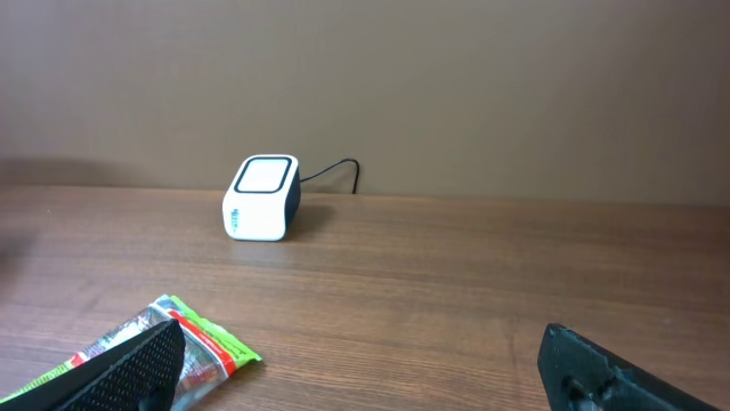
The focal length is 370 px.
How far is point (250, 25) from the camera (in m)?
0.557
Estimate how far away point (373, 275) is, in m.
0.432
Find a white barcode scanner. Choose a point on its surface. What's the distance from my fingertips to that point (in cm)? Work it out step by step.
Where the fingertips would meet: pixel (360, 340), depth ≈ 9.5 cm
White barcode scanner: pixel (262, 198), depth ≈ 49.7 cm
Forward = object depth − fingertip depth = 49.7 − 9.5 = 40.2 cm
Right of the fingertips ≈ -13.2 cm
Down from the fingertips ≈ -4.3 cm
Distance = √(forward² + right² + down²) = √(40.2² + (-13.2)² + (-4.3)²) = 42.5 cm
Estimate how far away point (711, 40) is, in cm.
46.6
